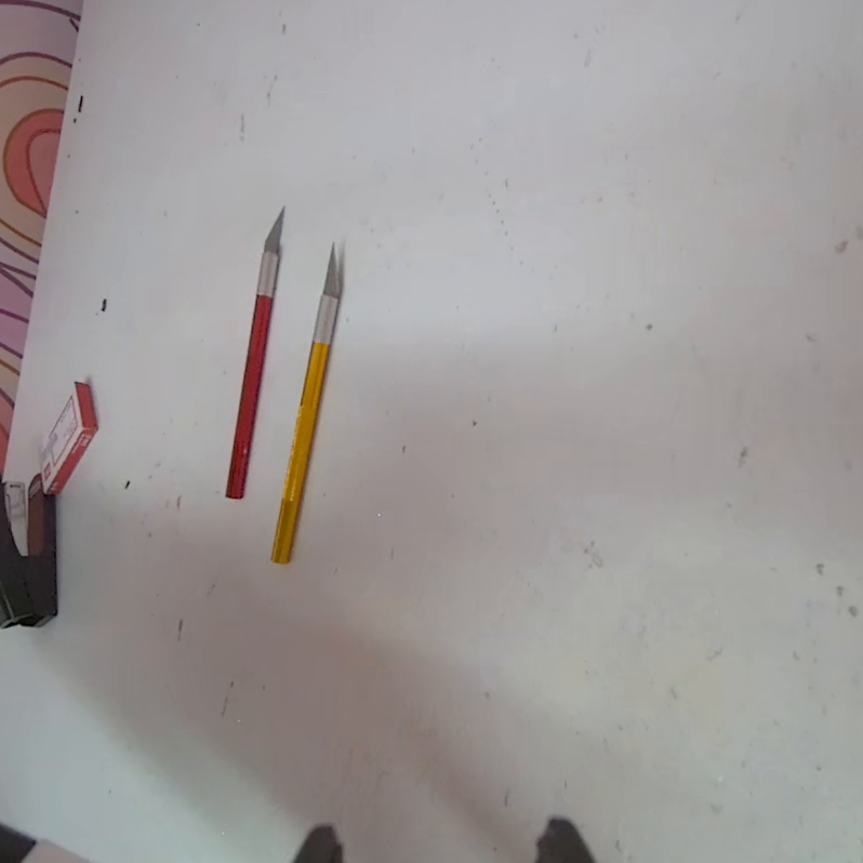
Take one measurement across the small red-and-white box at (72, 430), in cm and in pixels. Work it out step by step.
Real size ≈ 7.5 cm
Opposite edges: (43, 488), (92, 394)
Size in the image = √((92 - 43)² + (488 - 394)²) = 106 px
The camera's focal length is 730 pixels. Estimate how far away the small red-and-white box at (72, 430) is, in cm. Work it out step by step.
Depth = focal length · real size / size in the image = 730 · 7.5 / 106 = 51.7 cm
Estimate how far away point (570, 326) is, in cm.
24.5
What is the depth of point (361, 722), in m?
0.286
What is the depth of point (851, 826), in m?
0.172
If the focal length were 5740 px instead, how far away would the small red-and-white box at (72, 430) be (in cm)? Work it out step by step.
Depth = focal length · real size / size in the image = 5740 · 7.5 / 106 = 406.1 cm
